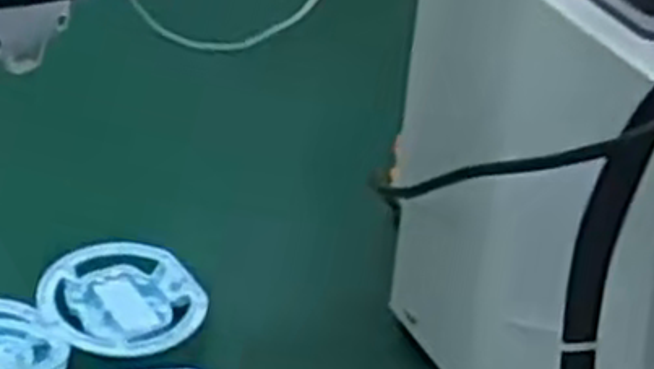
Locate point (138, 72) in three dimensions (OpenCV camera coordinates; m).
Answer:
(-0.160, -0.095, 0.968)

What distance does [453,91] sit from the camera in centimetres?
59.9

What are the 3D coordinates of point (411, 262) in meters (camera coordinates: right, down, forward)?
(0.052, 0.048, 0.708)

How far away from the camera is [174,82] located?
0.96 metres

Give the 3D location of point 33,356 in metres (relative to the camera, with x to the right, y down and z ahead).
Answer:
(-0.173, 0.102, 0.667)

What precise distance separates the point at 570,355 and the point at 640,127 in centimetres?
10.6

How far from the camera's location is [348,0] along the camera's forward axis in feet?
3.38

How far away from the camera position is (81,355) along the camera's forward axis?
689 millimetres

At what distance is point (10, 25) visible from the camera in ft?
1.46

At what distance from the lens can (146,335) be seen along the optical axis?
70.9 cm

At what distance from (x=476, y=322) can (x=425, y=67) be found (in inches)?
5.85

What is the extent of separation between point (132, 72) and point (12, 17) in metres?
0.53

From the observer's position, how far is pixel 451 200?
654 mm

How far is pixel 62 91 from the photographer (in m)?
0.97

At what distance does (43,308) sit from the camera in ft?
2.33
